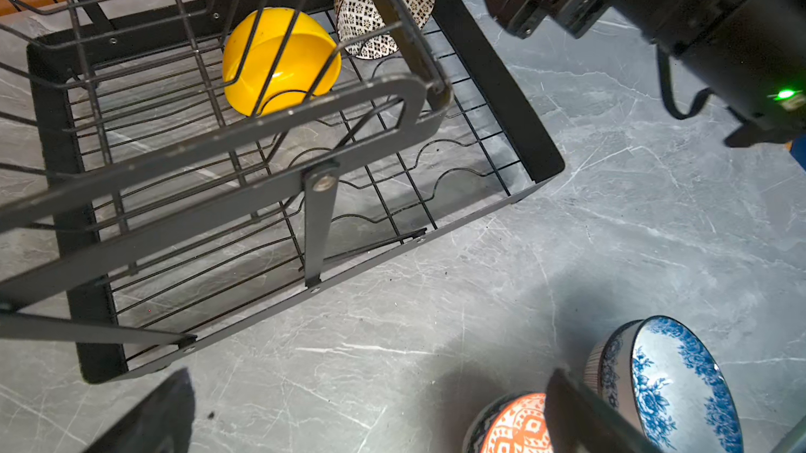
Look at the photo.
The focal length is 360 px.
Can you tell me the distance from the gripper's fingers to the yellow bowl at x=311, y=45? I'd put it at 29.4 cm.
Can you tell me the distance from the gripper's fingers to the blue floral bowl at x=653, y=371? I'd put it at 35.7 cm.
Can you tell me the distance from the gripper's fingers to the rack at x=207, y=211? I'd put it at 6.6 cm.
